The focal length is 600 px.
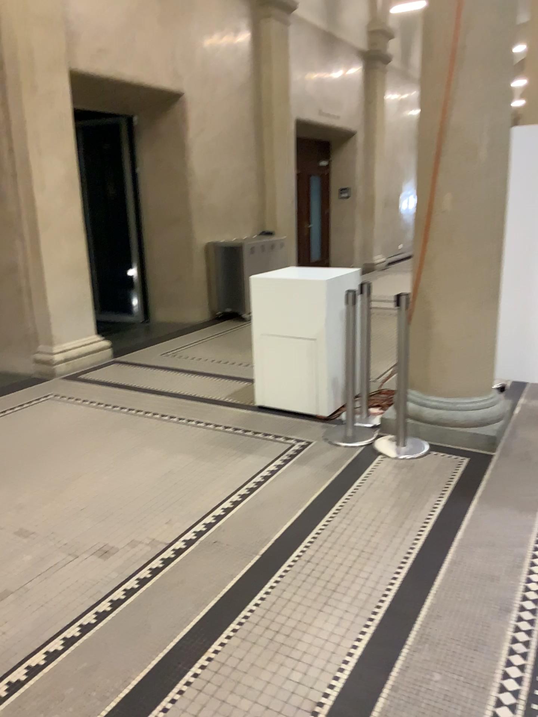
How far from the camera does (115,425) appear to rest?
4.10 metres

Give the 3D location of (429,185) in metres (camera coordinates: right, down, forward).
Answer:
(0.95, -0.98, 3.52)

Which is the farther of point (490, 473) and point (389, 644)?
point (490, 473)

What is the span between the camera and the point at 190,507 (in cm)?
301

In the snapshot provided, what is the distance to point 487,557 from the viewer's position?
99.1 inches

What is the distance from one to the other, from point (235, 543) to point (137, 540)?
17.7 inches

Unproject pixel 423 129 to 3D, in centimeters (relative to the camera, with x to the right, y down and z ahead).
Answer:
(94, -134, 361)

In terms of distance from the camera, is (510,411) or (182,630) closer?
(182,630)

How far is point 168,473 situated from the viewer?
3.38m

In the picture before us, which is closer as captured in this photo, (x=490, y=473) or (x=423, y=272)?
(x=490, y=473)

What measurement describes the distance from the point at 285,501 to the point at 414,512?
2.09 ft

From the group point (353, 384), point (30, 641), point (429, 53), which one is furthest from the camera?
point (353, 384)

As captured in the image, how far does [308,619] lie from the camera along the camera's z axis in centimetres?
219

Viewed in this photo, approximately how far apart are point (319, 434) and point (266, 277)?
1.17m

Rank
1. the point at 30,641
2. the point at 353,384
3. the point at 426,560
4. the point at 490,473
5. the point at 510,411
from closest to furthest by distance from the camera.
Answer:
the point at 30,641 → the point at 426,560 → the point at 490,473 → the point at 510,411 → the point at 353,384

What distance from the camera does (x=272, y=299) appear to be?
4.23m

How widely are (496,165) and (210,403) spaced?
99.0 inches

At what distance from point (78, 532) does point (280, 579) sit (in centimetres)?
101

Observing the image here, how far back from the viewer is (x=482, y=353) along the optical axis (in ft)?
12.0

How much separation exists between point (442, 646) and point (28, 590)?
1.60 metres

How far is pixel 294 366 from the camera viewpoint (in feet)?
13.9

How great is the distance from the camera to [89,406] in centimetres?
449

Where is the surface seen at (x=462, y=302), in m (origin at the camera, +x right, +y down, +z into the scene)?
(1.16, -0.29, 3.57)
